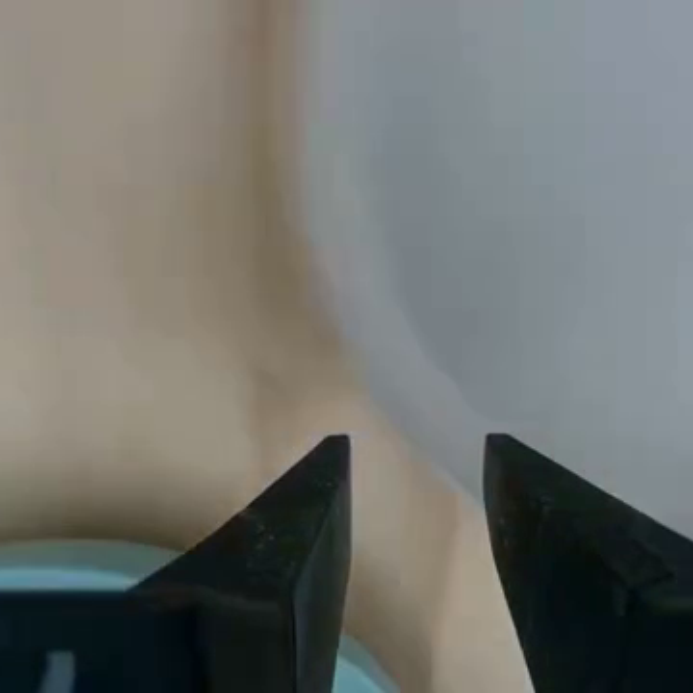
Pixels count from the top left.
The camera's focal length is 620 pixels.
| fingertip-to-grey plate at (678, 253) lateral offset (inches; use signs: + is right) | 2 |
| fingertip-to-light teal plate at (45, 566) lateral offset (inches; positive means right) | -3 |
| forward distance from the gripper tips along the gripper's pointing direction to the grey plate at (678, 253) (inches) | 1 |
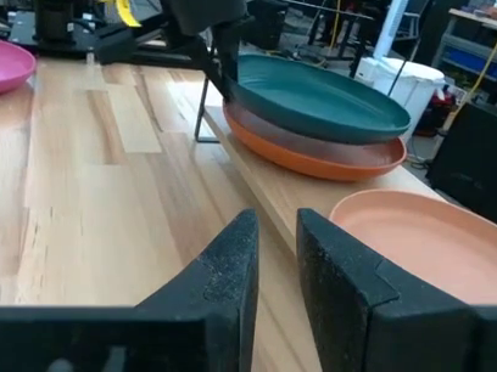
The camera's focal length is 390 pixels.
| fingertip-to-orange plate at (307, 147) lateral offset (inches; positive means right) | 2 |
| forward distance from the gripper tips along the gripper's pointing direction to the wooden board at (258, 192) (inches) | 8 |
